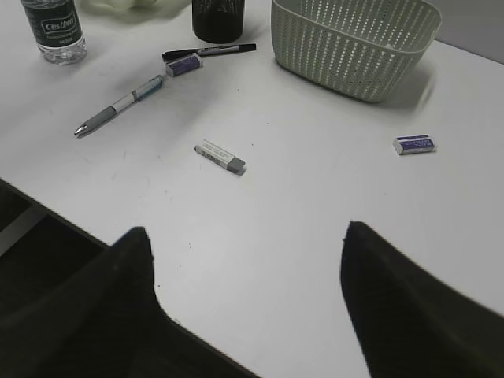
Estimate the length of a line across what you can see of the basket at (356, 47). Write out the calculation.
Physical span ≈ 18.8 cm
Edges: (274, 51), (425, 51)
Span in the image = 425 - 274 = 151 px
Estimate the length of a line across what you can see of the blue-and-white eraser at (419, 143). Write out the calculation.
Physical span ≈ 4.6 cm
Edges: (394, 146), (433, 142)
Span in the image = √((433 - 394)² + (146 - 142)²) = 39 px
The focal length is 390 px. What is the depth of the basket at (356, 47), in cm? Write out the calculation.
Distance from the camera = focal length × physical span / span in the image = 390 × 18.8 / 151 = 48.6 cm
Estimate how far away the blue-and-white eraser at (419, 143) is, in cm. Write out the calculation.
Distance from the camera = focal length × physical span / span in the image = 390 × 4.6 / 39 = 46.0 cm
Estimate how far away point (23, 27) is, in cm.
54.4
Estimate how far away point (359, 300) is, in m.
0.107
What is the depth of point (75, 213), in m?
0.374
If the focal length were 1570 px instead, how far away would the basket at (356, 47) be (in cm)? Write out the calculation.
Distance from the camera = focal length × physical span / span in the image = 1570 × 18.8 / 151 = 195.5 cm
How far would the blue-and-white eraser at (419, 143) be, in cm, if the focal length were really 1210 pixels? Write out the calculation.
Distance from the camera = focal length × physical span / span in the image = 1210 × 4.6 / 39 = 142.7 cm
